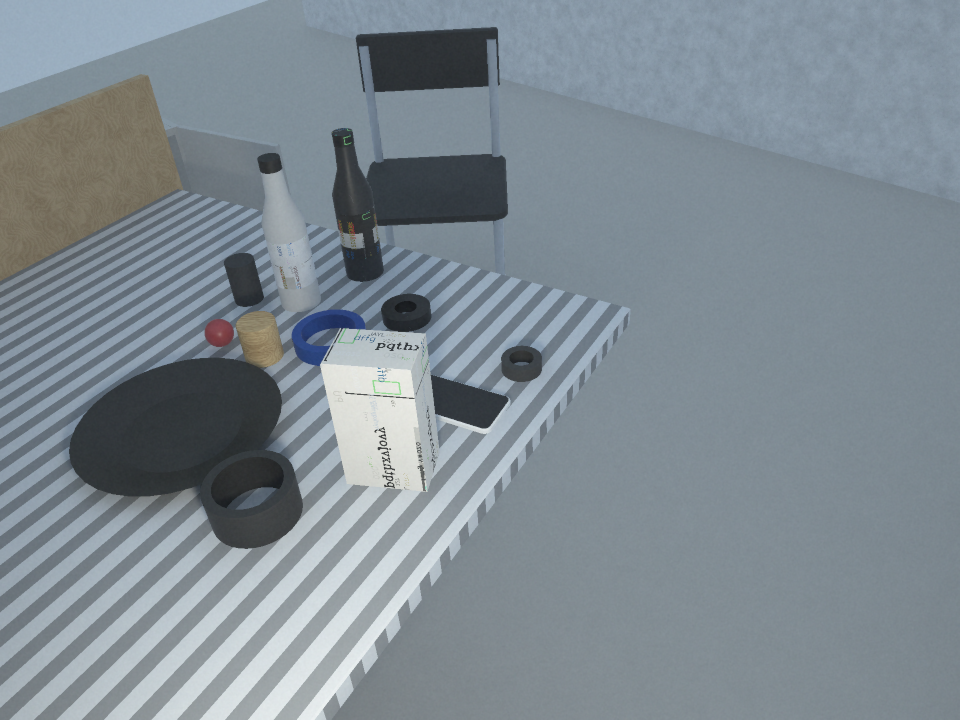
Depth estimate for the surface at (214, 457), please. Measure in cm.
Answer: 92.4
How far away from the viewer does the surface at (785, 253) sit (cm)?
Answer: 283.8
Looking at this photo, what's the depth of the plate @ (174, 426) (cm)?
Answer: 97.3
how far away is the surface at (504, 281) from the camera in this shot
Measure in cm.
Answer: 120.9
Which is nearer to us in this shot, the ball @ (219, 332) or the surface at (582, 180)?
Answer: ball @ (219, 332)
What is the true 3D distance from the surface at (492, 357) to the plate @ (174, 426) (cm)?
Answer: 41.4
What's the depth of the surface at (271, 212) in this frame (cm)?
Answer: 108.1
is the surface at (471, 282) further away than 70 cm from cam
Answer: Yep.
